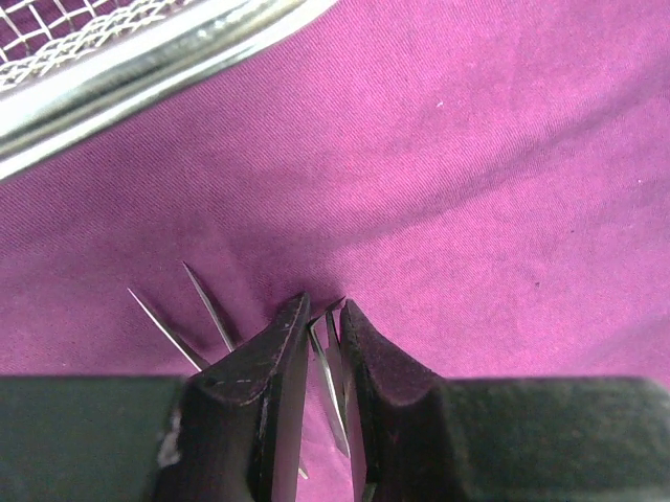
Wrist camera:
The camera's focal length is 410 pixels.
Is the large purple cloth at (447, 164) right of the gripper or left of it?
Confirmed: right.
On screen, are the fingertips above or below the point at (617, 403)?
In the image, the fingertips are above the point at (617, 403).
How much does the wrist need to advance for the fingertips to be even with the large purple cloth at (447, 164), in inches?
Estimated 1 inch.
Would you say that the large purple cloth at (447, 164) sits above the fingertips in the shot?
Yes.
